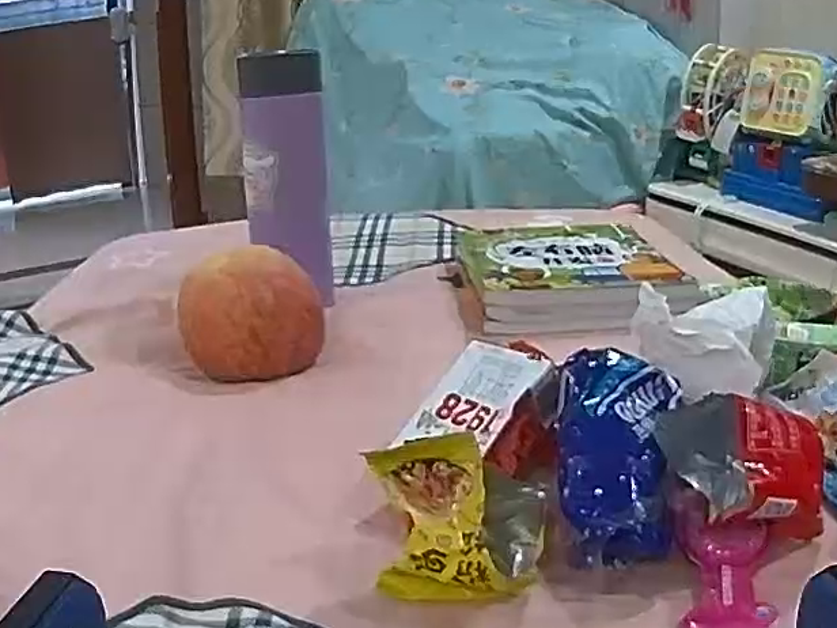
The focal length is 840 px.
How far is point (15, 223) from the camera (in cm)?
341.5
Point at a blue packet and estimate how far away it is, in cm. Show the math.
Position in the image: (610, 454)
Endpoints: (556, 456), (665, 459)
Size in pixels = sqrt((665 - 556)^2 + (459 - 456)^2) = 109 px
Real size ≈ 4.5 cm
Distance from the camera = focal length * real size / size in pixels = 840 * 4.5 / 109 = 34.7 cm
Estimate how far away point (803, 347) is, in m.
0.44
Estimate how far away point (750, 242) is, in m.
1.63
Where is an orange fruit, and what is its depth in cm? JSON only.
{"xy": [250, 318], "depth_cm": 49.6}
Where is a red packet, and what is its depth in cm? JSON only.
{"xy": [767, 468], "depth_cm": 29.9}
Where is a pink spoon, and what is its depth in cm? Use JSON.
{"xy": [726, 597], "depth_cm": 29.6}
